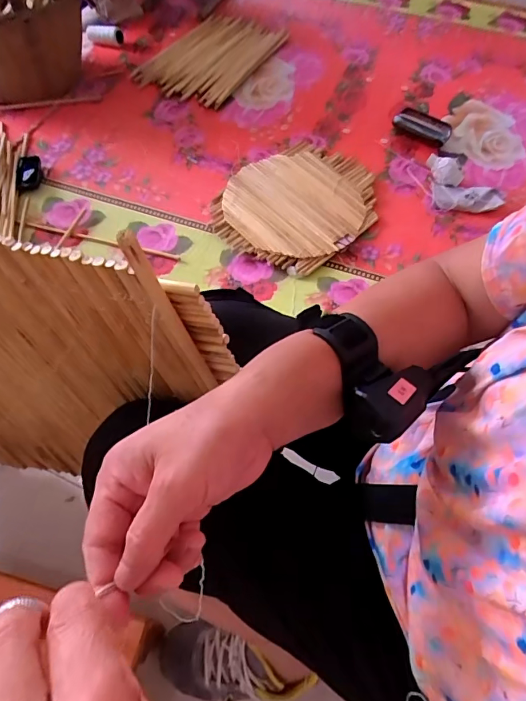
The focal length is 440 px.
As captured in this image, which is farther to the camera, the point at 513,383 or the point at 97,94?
the point at 97,94

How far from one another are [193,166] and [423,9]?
0.978 meters

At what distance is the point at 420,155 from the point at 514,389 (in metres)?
0.995

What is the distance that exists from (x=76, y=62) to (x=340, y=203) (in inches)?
32.23

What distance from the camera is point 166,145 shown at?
108.1 cm

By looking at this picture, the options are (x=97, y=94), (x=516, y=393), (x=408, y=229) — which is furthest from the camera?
(x=97, y=94)

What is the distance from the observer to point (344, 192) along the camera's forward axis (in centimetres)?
101.2

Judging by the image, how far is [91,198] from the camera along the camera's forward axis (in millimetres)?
1025

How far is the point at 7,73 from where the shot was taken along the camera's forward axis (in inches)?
42.10

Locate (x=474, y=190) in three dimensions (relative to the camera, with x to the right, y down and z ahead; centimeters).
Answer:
(51.2, -38.7, 103.2)

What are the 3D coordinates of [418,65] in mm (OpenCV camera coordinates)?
(462, -846, 1260)

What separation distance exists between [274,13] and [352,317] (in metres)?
1.269

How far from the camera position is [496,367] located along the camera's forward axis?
0.943ft

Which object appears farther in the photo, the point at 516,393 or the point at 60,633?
the point at 516,393

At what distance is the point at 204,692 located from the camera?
600 millimetres

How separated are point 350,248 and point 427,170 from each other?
0.331 metres

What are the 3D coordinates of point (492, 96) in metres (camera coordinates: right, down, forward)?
(0.689, -0.765, 1.270)

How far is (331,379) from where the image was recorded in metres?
0.285

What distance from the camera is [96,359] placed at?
1.358ft

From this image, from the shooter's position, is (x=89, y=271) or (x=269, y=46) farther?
(x=269, y=46)

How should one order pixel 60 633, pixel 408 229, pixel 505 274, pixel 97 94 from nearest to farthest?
pixel 60 633, pixel 505 274, pixel 408 229, pixel 97 94

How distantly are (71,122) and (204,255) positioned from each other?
52.2 cm

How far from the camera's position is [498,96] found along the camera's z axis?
126.8 centimetres
